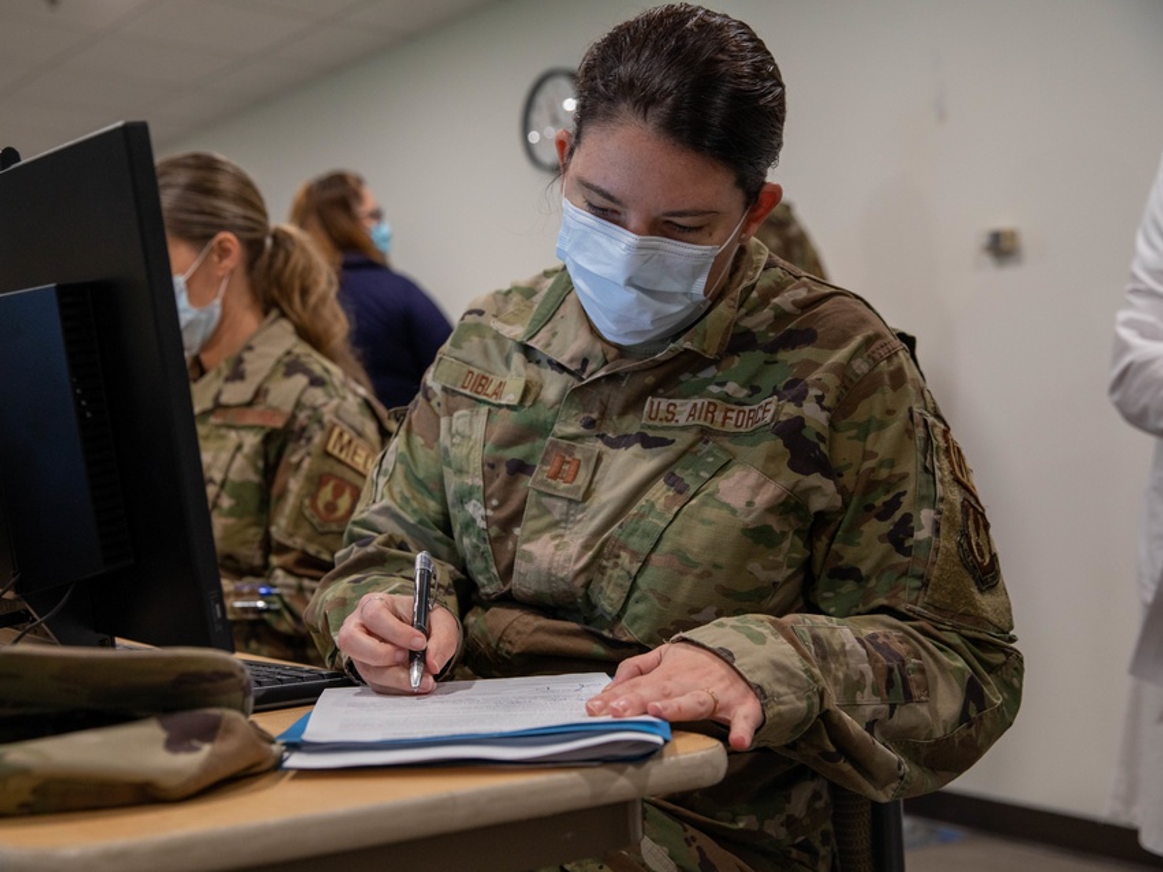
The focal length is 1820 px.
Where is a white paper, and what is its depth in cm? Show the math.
Pixel: (469, 726)
Endpoints: (278, 737), (663, 720)
Span in pixels = √((663 - 278)² + (737 - 720)²) = 385 px
Actual span ≈ 27.8 cm
Depth = focal length × actual span / span in pixels = 1820 × 27.8 / 385 = 131.4 cm
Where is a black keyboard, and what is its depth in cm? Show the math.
Pixel: (290, 684)
Endpoints: (254, 684), (356, 684)
Span in pixels = 356 - 254 = 102 px
Actual span ≈ 8.8 cm
Depth = focal length × actual span / span in pixels = 1820 × 8.8 / 102 = 157.0 cm
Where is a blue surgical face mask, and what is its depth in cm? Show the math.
Pixel: (634, 278)
Endpoints: (558, 248), (707, 305)
Span in pixels = √((707 - 558)² + (305 - 248)²) = 160 px
Actual span ≈ 14.6 cm
Depth = focal length × actual span / span in pixels = 1820 × 14.6 / 160 = 166.1 cm
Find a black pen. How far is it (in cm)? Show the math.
Pixel: (421, 612)
Endpoints: (416, 689), (425, 551)
Span in pixels = √((425 - 416)² + (689 - 551)²) = 138 px
Actual span ≈ 11.8 cm
Depth = focal length × actual span / span in pixels = 1820 × 11.8 / 138 = 155.6 cm
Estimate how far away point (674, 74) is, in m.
1.59
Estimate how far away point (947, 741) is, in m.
1.54
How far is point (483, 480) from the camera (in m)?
1.72
